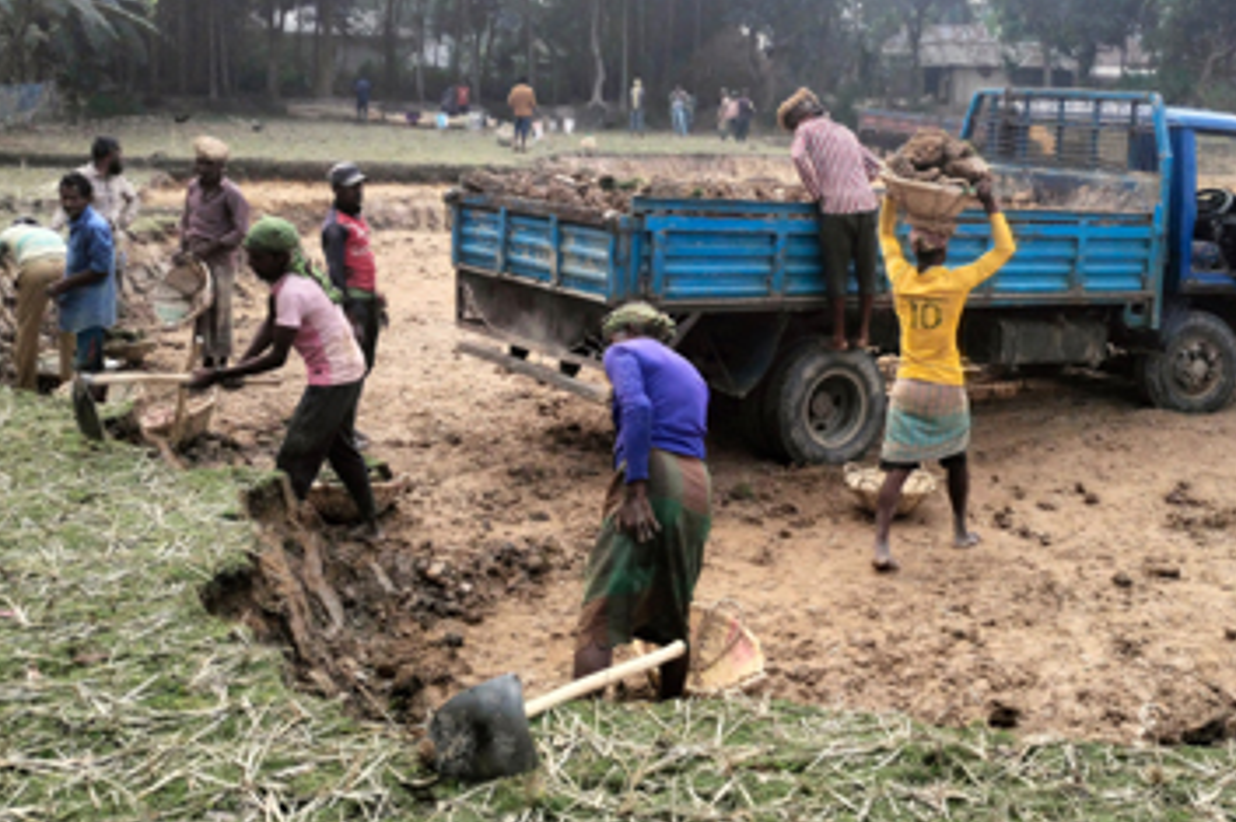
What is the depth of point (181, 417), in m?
6.473
